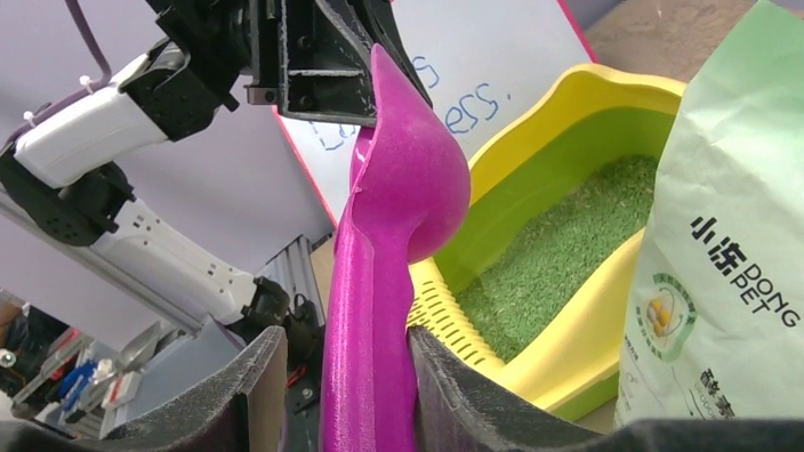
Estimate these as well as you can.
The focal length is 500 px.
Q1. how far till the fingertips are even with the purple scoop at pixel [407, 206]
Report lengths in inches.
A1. Projected onto the approach axis, the distance from the fingertips to the purple scoop at pixel [407, 206] comes to 1.4 in.

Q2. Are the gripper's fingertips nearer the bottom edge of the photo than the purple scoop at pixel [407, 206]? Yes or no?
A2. Yes.

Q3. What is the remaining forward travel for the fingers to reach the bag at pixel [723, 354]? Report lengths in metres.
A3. The along-axis distance from the fingertips to the bag at pixel [723, 354] works out to 0.032 m.

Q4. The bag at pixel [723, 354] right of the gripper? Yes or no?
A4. yes

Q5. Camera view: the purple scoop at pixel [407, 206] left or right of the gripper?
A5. Compared with the jaws, the purple scoop at pixel [407, 206] is off to the right.

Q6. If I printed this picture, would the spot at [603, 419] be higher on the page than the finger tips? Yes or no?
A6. No.

